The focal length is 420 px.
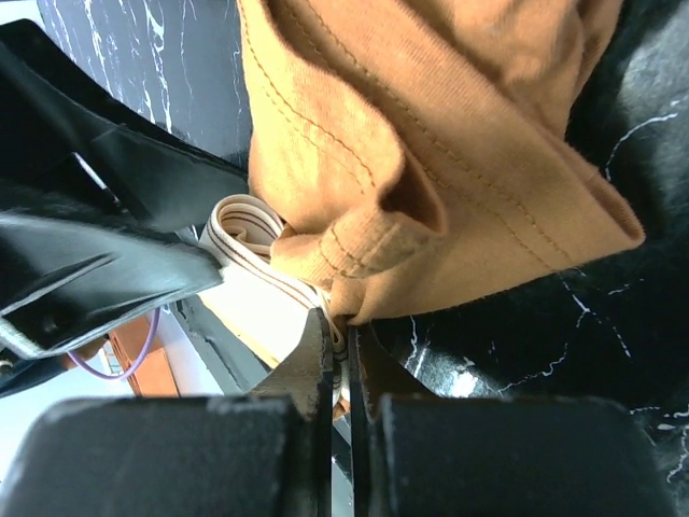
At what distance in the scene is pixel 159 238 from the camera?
0.14m

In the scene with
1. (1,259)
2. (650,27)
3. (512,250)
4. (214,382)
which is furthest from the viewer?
(214,382)

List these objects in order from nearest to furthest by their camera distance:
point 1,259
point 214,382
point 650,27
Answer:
point 650,27 < point 1,259 < point 214,382

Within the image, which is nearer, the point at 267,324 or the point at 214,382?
the point at 267,324

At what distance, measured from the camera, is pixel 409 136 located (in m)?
0.08

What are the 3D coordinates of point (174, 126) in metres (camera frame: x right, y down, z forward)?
(-0.102, -0.080, 0.245)

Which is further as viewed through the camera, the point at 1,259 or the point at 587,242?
the point at 1,259

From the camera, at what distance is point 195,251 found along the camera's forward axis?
138 millimetres

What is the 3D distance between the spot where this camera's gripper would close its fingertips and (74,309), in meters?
0.10

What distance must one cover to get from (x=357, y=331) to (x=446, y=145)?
5.9cm

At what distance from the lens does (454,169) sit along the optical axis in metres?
0.08

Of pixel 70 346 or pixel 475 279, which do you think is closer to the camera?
pixel 475 279

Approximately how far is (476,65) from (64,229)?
127 millimetres

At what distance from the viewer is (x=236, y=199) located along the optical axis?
0.14 metres

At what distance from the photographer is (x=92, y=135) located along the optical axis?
17.1 centimetres

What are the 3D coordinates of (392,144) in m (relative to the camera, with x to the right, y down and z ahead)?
(0.008, -0.022, 0.080)

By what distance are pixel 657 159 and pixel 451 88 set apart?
35 millimetres

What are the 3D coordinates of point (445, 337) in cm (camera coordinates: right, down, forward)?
(2.8, 2.2, 12.3)

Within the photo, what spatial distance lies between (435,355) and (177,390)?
0.66 m

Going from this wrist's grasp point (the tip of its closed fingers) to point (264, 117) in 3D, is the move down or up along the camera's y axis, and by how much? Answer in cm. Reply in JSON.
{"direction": "up", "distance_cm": 5.5}

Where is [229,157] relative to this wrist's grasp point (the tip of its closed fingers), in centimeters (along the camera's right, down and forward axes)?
(-5.4, -6.9, 4.9)

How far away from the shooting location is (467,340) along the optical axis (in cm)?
11.6

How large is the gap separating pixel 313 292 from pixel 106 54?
11.67 inches

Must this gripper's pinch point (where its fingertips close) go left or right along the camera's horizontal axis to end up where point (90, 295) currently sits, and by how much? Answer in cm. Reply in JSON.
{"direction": "left", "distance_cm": 9.1}

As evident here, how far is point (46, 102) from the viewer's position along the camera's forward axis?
16.2 centimetres

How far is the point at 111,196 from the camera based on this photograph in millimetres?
194

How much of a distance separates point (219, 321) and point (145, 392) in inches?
17.29
